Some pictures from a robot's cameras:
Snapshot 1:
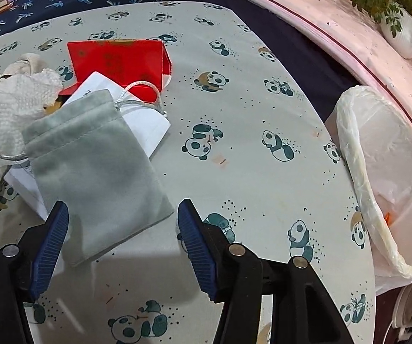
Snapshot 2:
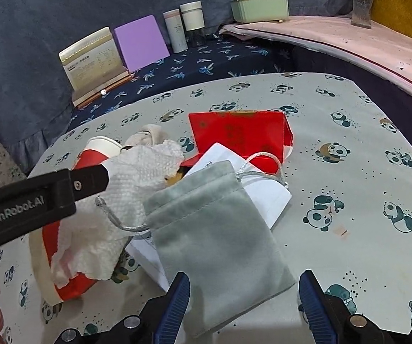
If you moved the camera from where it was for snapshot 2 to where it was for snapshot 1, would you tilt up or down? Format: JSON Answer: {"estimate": "down"}
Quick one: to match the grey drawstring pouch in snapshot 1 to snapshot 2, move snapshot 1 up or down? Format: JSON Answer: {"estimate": "down"}
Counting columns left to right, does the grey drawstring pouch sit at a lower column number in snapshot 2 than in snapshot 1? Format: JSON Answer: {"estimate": "no"}
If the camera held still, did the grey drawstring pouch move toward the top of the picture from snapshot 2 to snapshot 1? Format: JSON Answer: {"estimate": "yes"}
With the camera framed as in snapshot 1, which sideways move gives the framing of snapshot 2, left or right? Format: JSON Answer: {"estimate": "left"}
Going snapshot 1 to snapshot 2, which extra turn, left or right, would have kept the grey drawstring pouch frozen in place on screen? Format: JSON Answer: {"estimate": "right"}
